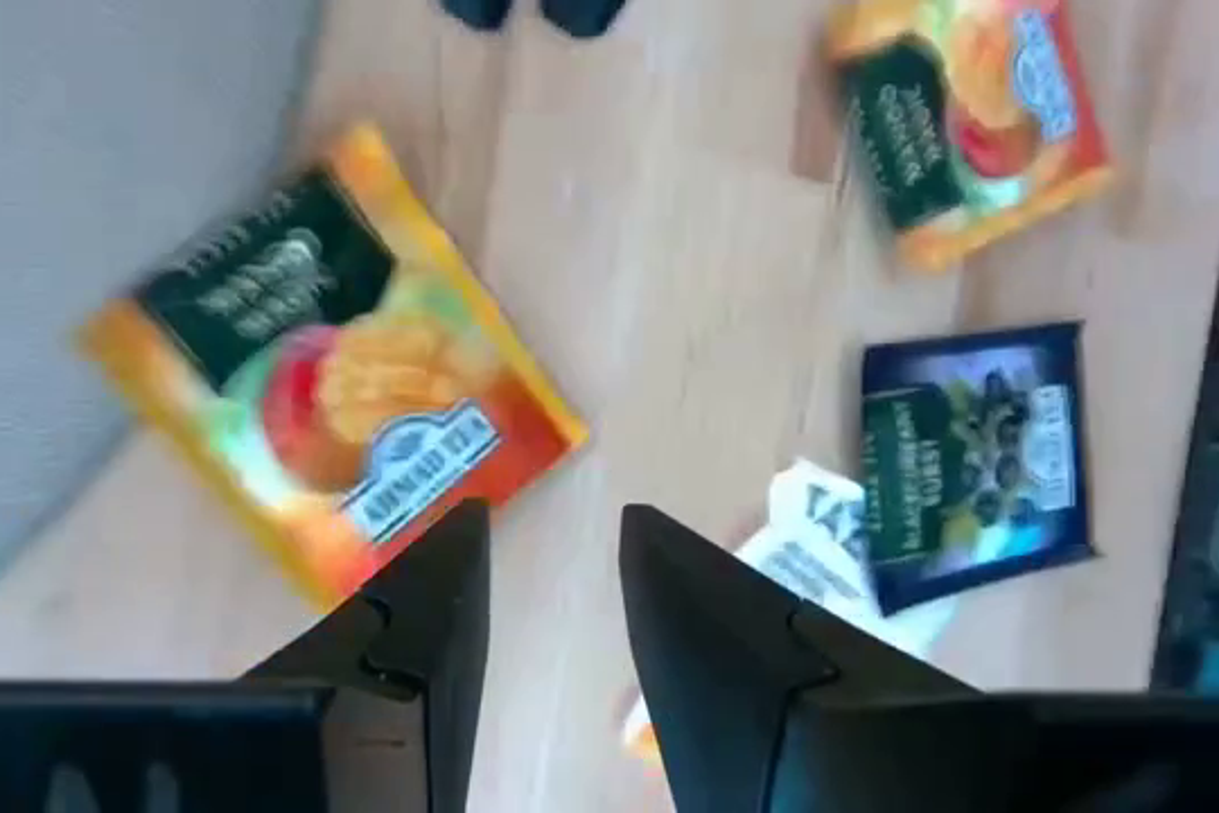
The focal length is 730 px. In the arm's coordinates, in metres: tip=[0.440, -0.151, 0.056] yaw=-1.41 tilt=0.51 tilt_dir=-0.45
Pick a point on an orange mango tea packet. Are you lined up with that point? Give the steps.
Orange mango tea packet: pixel (314, 351)
Where the gripper would land: (485, 518)
Error right in the image ≈ -0.035 m
Error up in the image ≈ 0.034 m
Image right, in the arm's axes = (cos(yaw), sin(yaw)) = (cos(-1.41), sin(-1.41)) = (0.160, -0.987)
Image up, in the arm's axes = (-sin(yaw), cos(yaw)) = (0.987, 0.160)
Move = error right × image right + error up × image up = -0.035 × (0.160, -0.987) + 0.034 × (0.987, 0.160) = (0.028, 0.040) m
Target = tip + move = (0.440, -0.151) + (0.028, 0.040) = (0.468, -0.111) m
Length of the move = √(0.028² + 0.040²) = 0.049 m
Lined up (within 0.02 m)? 0.049 ≥ 0.02, so no
